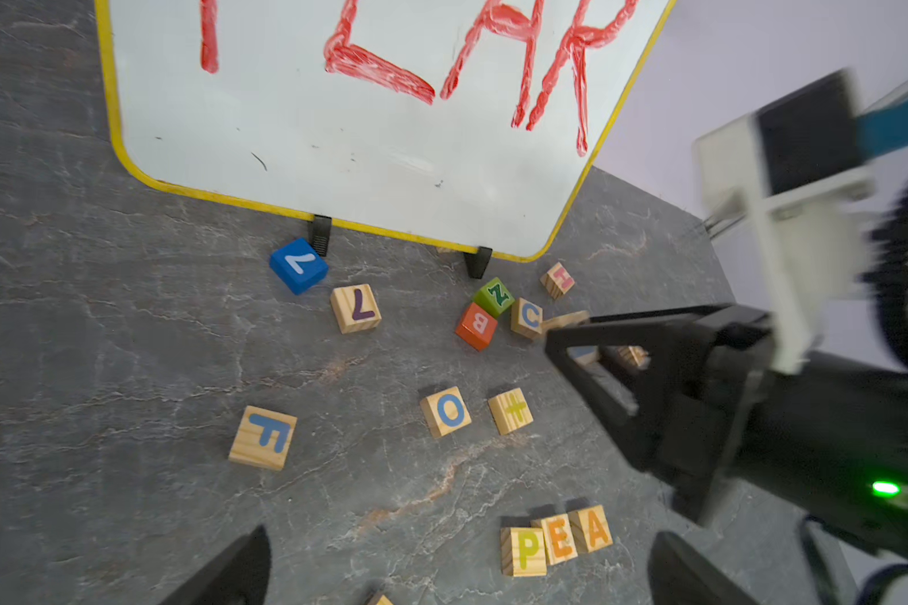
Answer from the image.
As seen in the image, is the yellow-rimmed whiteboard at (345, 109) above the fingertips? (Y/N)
Y.
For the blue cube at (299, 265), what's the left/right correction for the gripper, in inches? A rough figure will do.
Left by 4 in.
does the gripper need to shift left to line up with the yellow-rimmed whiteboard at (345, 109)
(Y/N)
Y.
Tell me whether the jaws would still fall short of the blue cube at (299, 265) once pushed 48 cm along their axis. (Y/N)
N.
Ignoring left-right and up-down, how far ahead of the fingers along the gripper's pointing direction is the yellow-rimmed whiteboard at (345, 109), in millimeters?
246 mm.
